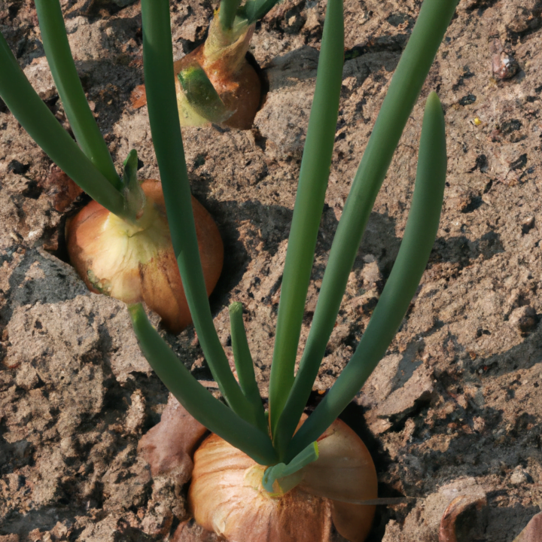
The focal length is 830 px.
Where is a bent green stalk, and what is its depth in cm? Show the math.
Position in the image: (395, 282)
Edge pixels: (290, 459), (440, 105)
Size in pixels = sqrt((440 - 290)^2 + (459 - 105)^2) = 384 px
True size ≈ 12.5 cm
Depth = focal length * true size / size in pixels = 830 * 12.5 / 384 = 27.0 cm
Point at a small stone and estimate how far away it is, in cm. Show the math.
Position in the image: (503, 62)
Edge pixels: (494, 40), (509, 78)
Size in pixels = sqrt((509 - 494)^2 + (78 - 40)^2) = 41 px
True size ≈ 2.0 cm
Depth = focal length * true size / size in pixels = 830 * 2.0 / 41 = 40.5 cm
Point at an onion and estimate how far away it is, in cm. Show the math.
Position in the image: (141, 256)
Edge pixels: (66, 235), (218, 275)
Size in pixels = sqrt((218 - 66)^2 + (275 - 235)^2) = 157 px
True size ≈ 7.2 cm
Depth = focal length * true size / size in pixels = 830 * 7.2 / 157 = 38.1 cm
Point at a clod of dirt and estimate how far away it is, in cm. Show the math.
Position in the image: (172, 443)
Edge pixels: (165, 473), (181, 404)
Size in pixels = sqrt((181 - 165)^2 + (473 - 404)^2) = 71 px
True size ≈ 2.9 cm
Depth = focal length * true size / size in pixels = 830 * 2.9 / 71 = 33.9 cm
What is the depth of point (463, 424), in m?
0.334
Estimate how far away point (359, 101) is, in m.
0.415
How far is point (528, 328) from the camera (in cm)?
34.4
